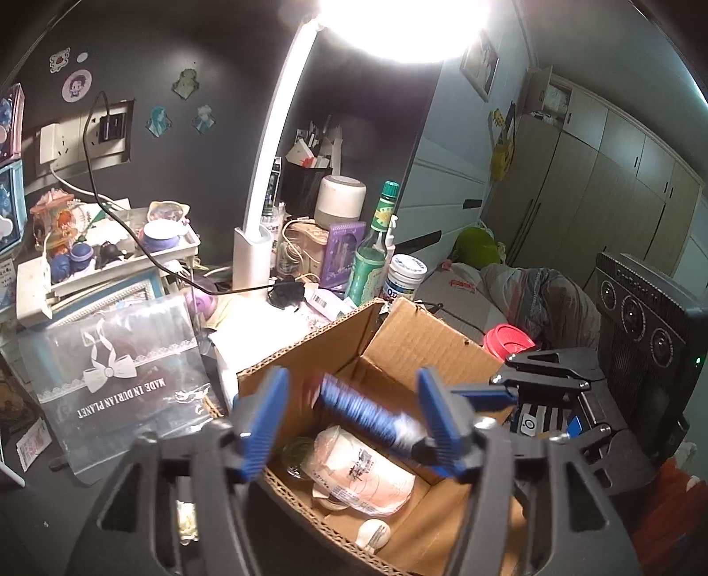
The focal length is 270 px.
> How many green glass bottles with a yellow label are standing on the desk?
There is one green bottle on the desk.
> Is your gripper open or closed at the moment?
It's open.
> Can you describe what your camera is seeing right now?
My gripper is over an open cardboard box holding a few items, on a cluttered desk lit by a bright lamp, with a bed and wardrobes in the background.
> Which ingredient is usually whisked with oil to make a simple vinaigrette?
Vinegar
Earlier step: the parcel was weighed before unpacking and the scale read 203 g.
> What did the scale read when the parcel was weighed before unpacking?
203 g
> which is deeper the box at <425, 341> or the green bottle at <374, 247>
The green bottle
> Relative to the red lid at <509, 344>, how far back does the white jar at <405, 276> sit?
~201 millimetres
